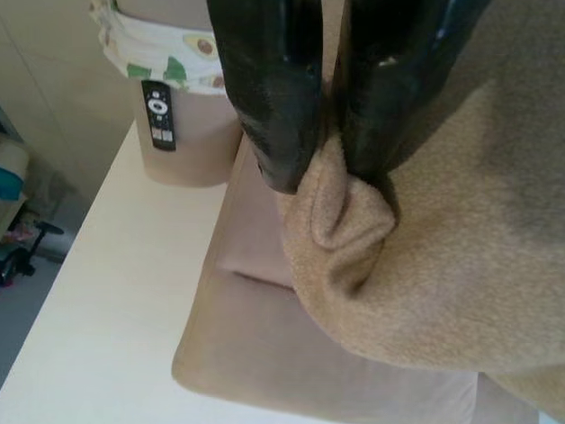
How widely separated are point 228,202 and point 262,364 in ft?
0.93

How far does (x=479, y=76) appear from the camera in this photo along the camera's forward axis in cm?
7.8

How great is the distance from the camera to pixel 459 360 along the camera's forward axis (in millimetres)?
77

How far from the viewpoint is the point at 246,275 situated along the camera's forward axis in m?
0.65

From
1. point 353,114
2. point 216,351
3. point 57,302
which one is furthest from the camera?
point 57,302

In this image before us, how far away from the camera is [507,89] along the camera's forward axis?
0.07 m

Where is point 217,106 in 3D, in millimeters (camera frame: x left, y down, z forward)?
(106, -171, 597)

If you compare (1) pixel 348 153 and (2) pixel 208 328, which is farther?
(2) pixel 208 328

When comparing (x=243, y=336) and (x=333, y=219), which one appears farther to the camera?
(x=243, y=336)

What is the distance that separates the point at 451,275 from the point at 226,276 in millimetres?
587

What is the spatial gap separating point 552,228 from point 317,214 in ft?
0.15

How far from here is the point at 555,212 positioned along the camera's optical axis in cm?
6.9

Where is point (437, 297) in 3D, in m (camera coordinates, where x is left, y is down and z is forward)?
(-0.032, 0.018, 0.074)

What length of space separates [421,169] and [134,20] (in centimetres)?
49.3

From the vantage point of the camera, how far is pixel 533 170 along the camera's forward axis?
2.76 inches

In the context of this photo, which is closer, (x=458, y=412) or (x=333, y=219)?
(x=333, y=219)

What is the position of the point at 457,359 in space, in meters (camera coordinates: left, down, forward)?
(-0.038, 0.032, 0.077)

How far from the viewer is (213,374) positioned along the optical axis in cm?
59.3

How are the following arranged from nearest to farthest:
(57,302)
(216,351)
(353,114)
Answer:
1. (353,114)
2. (216,351)
3. (57,302)

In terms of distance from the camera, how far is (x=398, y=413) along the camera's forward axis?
2.064 feet

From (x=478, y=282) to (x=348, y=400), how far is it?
633mm

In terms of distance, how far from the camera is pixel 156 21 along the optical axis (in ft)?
1.49

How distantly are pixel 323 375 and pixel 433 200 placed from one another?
61.3 centimetres
